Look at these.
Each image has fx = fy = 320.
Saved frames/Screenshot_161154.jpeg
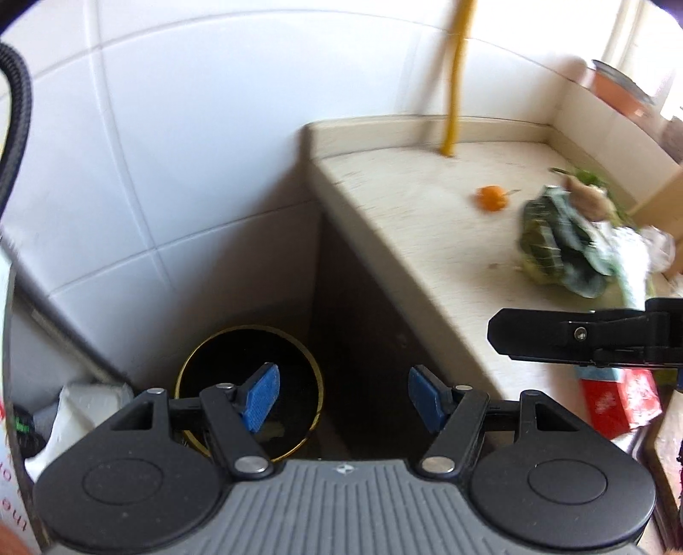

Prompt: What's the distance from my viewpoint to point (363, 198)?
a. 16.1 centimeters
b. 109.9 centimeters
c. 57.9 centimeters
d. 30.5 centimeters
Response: d

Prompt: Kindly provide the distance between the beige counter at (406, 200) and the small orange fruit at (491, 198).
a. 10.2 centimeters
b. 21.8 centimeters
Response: a

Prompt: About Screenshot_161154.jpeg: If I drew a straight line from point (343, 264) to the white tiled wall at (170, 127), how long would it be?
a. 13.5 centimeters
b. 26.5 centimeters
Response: b

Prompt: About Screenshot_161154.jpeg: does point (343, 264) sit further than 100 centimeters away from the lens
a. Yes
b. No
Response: b

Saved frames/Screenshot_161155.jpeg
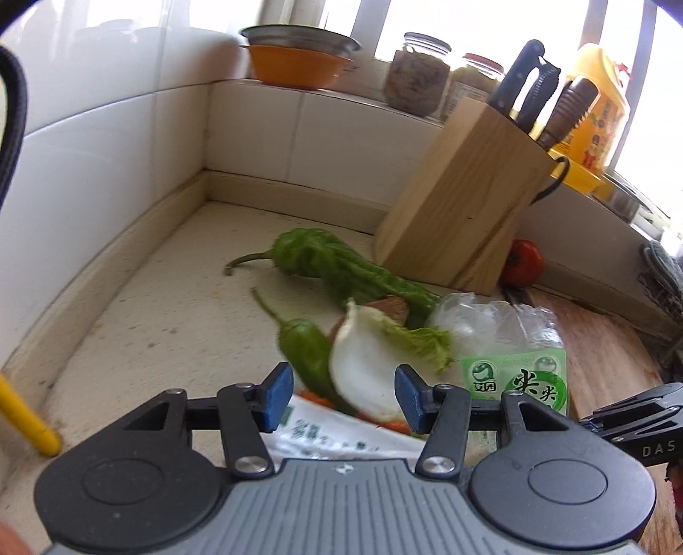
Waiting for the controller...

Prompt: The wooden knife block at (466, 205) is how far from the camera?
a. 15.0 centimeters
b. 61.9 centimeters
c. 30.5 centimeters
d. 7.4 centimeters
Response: c

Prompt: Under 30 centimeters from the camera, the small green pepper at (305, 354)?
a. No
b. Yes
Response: b

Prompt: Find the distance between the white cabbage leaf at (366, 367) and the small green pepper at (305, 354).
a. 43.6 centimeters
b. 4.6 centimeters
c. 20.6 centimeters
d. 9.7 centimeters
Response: b

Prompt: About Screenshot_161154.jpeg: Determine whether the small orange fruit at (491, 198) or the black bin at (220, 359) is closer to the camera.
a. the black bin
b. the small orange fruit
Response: b

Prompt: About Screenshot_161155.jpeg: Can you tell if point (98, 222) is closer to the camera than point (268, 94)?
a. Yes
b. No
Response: a

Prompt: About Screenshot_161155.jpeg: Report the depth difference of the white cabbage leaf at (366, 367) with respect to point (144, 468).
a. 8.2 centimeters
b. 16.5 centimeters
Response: b

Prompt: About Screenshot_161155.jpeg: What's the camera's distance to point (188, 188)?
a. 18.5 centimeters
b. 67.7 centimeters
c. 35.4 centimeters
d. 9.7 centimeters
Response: c

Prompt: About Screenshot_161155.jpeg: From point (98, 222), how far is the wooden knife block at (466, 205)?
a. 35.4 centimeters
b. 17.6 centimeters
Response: a

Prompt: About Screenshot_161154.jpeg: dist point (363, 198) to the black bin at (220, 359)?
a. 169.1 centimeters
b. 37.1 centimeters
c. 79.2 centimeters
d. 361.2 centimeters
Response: b

